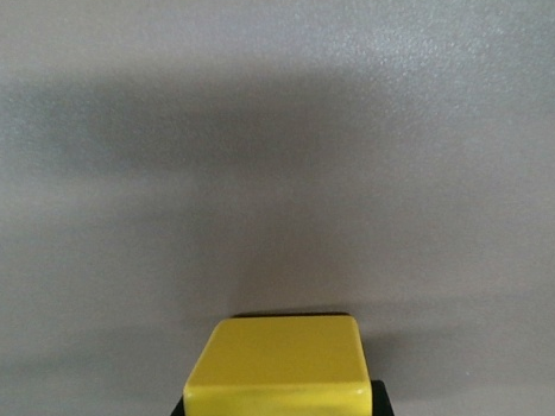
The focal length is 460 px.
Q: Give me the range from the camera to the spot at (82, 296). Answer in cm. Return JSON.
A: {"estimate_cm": 17.0}
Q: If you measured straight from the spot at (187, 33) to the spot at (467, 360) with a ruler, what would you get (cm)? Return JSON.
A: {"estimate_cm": 14.9}
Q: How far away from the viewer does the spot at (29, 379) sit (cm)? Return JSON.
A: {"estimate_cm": 18.1}
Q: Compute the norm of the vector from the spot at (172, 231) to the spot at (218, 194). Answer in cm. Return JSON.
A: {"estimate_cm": 2.1}
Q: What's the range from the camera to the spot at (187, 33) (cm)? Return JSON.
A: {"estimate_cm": 14.5}
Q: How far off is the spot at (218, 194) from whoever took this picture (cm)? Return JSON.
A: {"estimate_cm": 15.7}
